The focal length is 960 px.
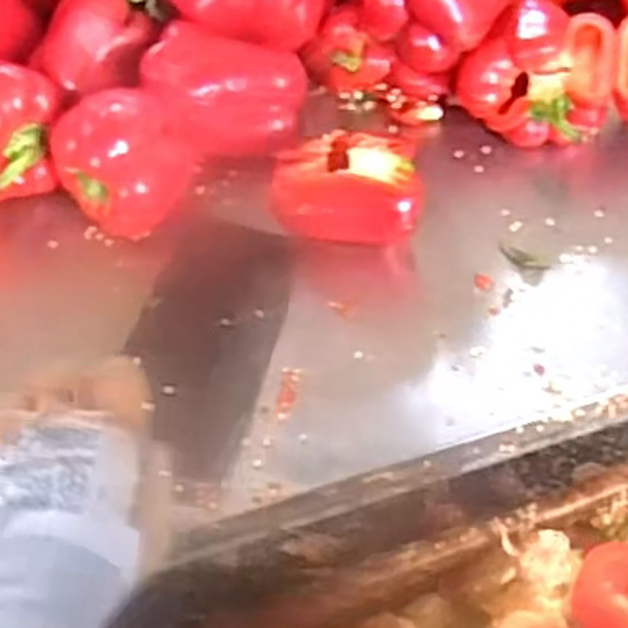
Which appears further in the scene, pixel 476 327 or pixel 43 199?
pixel 43 199

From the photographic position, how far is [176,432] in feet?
1.715

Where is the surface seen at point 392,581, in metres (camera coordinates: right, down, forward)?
(0.050, 0.170, 0.599)

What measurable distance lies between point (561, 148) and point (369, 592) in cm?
30.5

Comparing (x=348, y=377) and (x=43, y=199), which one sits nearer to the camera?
(x=348, y=377)

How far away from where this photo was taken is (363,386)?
542mm

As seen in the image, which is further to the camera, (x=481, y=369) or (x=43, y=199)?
(x=43, y=199)

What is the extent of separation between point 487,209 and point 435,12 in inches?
4.74

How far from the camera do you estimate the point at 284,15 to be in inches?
23.50

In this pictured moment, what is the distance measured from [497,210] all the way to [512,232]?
0.018m

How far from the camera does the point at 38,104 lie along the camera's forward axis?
57.4 cm

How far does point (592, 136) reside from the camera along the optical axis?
1.964ft

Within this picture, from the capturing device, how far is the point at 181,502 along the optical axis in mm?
503

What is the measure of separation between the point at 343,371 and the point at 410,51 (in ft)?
0.659

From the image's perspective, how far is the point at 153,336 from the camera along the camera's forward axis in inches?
21.82

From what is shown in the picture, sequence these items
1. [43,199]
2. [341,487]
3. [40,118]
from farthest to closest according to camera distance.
[43,199] > [40,118] > [341,487]

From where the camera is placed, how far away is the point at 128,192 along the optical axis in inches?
22.48

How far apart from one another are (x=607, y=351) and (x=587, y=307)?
31 mm

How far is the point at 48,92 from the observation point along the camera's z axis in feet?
1.893

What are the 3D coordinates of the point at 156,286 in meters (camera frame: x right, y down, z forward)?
(-0.095, -0.016, 0.583)

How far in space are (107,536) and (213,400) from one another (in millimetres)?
152

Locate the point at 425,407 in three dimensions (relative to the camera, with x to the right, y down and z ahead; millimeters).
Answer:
(63, 53, 533)

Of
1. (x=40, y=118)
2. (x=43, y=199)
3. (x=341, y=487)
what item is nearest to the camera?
(x=341, y=487)
